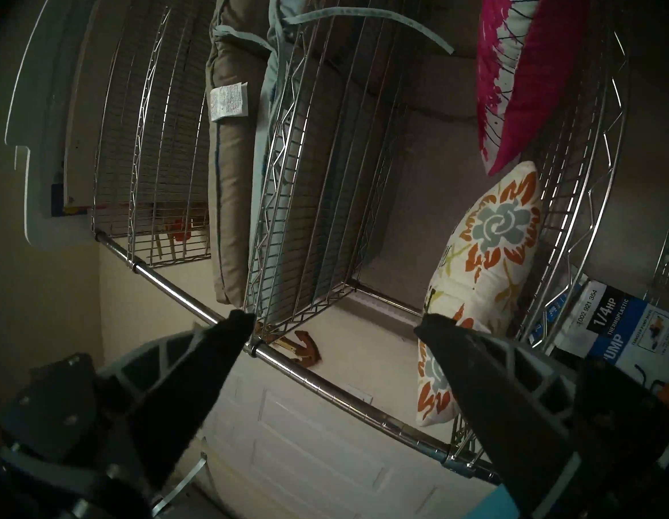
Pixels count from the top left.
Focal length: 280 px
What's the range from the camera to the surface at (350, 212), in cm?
65.5cm
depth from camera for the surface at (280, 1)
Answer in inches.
13.7in
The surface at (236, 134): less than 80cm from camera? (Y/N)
Y
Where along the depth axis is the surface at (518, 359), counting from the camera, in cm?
7.7cm
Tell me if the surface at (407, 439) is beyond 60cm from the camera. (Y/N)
N
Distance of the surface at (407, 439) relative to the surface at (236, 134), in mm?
523mm
